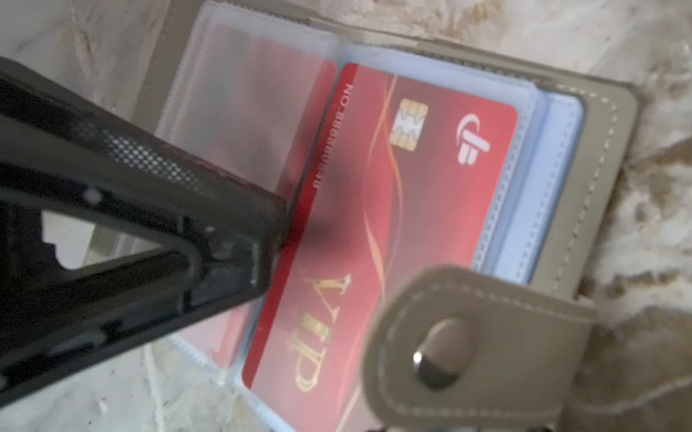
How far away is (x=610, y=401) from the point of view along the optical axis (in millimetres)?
88

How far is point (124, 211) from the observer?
103mm

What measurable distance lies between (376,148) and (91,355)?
0.069 meters

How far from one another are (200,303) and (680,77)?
0.110m

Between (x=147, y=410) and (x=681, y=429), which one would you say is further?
(x=147, y=410)

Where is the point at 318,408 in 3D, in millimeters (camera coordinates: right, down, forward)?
(-5, 43, 121)

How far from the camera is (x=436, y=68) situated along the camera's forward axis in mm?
111

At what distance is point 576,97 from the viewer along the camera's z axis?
9.3cm

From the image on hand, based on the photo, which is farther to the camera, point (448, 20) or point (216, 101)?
point (216, 101)

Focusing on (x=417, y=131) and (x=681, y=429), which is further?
(x=417, y=131)

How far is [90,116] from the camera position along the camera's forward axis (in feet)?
0.408

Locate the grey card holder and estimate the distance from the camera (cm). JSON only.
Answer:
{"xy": [604, 175], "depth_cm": 9.1}

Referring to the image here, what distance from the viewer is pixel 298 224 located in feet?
0.440

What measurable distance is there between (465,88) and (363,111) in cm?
3.0

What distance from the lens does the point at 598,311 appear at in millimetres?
91

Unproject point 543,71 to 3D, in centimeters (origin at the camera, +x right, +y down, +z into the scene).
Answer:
(4.6, -3.2, 10.3)

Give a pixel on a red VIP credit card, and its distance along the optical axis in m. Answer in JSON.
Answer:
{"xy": [376, 219], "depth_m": 0.117}

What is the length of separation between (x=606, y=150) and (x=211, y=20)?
0.133 m

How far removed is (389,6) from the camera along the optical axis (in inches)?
5.35
